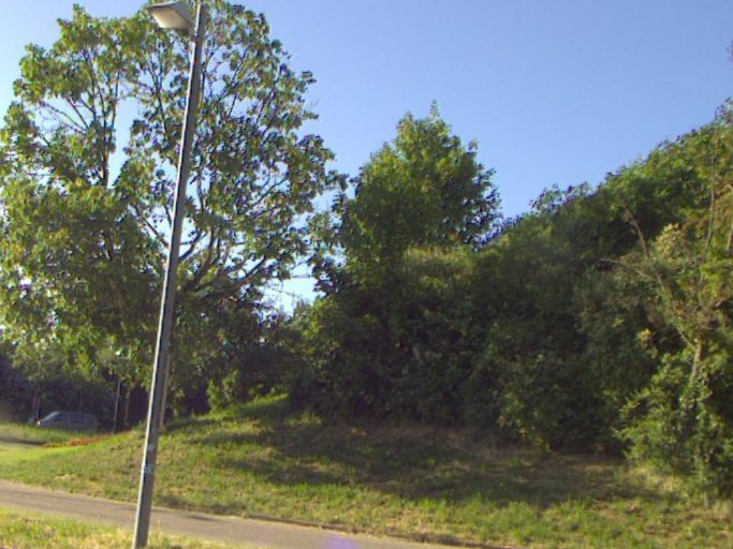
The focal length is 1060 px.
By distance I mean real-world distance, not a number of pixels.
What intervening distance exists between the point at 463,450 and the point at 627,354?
11.0 ft

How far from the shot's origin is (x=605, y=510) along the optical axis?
18.1 metres

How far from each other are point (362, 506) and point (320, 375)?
232 inches

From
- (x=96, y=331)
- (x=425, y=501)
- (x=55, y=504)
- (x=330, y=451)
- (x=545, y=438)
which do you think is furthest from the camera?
(x=96, y=331)

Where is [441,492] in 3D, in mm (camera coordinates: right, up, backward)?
(1334, -3764, -19459)

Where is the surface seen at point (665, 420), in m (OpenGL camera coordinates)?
(4.90, -2.44, -19.30)

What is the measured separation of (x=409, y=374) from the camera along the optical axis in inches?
904

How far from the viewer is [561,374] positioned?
21289mm

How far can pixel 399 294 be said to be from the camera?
24.1m

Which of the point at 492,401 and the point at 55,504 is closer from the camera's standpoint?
the point at 55,504

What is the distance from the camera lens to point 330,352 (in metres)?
24.8

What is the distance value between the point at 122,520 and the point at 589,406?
9.62m

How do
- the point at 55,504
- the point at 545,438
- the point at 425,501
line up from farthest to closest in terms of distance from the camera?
the point at 545,438, the point at 425,501, the point at 55,504

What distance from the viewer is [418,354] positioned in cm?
2317

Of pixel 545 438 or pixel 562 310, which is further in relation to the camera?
pixel 562 310

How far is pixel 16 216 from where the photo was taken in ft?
77.8

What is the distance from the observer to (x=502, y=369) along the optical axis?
72.7 feet

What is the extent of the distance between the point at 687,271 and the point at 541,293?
2574 mm

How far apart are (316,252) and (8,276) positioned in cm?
748

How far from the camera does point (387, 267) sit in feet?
80.7

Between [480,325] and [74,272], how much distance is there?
9.42 metres

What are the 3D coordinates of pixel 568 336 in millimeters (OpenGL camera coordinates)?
(3862, -1242, -22545)

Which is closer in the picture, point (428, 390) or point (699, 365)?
point (699, 365)
